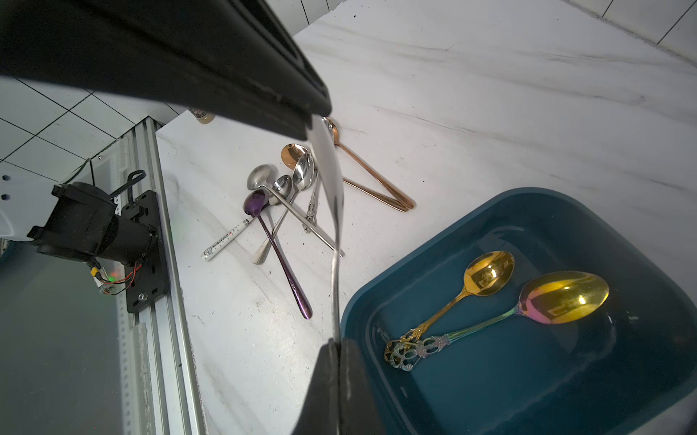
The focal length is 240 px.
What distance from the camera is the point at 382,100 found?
390mm

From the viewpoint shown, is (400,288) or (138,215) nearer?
(400,288)

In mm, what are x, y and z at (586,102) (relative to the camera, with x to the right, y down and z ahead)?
(307, -133, 300)

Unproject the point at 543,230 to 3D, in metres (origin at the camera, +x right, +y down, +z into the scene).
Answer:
(0.208, 0.012, 0.247)

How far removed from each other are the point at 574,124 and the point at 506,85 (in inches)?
3.74

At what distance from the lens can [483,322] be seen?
247mm

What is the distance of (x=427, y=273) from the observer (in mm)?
277

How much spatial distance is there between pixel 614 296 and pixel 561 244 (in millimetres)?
53

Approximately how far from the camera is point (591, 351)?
8.58 inches

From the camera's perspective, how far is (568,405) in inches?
7.74

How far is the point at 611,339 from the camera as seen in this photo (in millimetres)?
214

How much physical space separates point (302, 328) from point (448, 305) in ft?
0.561

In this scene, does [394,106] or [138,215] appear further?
[138,215]

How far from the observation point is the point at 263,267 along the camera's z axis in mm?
345

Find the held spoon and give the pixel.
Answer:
[332, 187]

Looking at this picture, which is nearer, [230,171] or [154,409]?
[154,409]

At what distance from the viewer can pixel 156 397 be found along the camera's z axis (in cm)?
32.3

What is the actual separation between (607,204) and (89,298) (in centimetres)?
73.8
